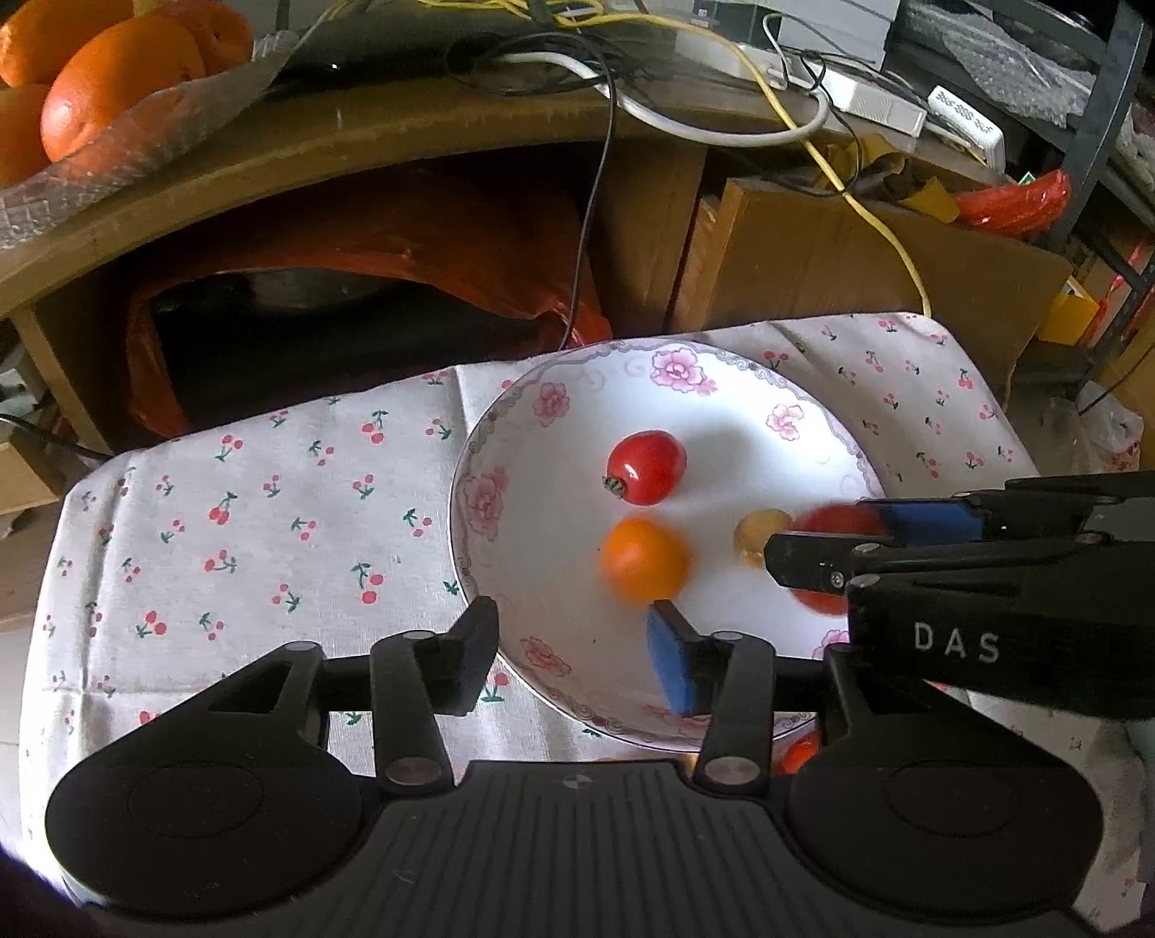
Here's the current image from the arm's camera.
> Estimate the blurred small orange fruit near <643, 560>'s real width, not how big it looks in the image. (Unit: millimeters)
36 millimeters
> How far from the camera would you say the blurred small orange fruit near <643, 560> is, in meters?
0.193 meters
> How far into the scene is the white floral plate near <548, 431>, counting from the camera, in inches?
9.1 inches
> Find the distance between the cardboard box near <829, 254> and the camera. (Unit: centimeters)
27.8 centimeters
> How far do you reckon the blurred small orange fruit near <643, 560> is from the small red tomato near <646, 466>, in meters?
0.038 meters
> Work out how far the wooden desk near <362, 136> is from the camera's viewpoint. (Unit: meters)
0.181 meters
